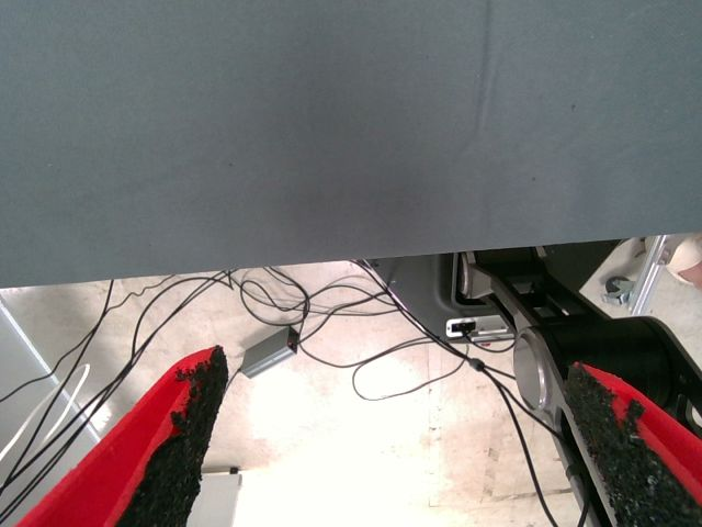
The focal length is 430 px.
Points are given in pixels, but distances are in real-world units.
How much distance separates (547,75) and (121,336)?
5.131 ft

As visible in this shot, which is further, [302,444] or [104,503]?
[302,444]

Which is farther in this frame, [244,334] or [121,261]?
[244,334]

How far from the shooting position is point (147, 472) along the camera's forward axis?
0.210 feet

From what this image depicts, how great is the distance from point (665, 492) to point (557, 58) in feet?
0.621

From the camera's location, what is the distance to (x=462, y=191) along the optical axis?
231 mm

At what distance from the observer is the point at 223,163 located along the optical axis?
0.707 ft

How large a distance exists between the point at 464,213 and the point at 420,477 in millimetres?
2070

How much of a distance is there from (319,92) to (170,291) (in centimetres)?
129.0

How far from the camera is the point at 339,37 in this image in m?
0.186

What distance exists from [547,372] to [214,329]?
1.181m

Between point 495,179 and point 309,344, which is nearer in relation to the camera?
point 495,179

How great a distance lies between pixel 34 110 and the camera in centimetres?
19.7

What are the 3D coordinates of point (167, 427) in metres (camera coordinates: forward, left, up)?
(0.070, 0.031, -0.026)

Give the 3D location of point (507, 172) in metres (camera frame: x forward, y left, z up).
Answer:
(0.226, -0.079, 0.050)

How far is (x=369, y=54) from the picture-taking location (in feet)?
0.625

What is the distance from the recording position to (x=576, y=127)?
0.701 ft

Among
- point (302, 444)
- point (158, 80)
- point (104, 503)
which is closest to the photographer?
point (104, 503)

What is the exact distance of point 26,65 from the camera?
186mm

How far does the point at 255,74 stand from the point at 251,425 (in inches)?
69.80

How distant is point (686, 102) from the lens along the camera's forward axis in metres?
0.209

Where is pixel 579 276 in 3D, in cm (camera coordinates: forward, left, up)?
(99.2, -51.8, -2.0)

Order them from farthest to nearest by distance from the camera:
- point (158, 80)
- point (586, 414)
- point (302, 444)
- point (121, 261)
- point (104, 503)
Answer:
point (302, 444) > point (121, 261) > point (158, 80) > point (586, 414) > point (104, 503)
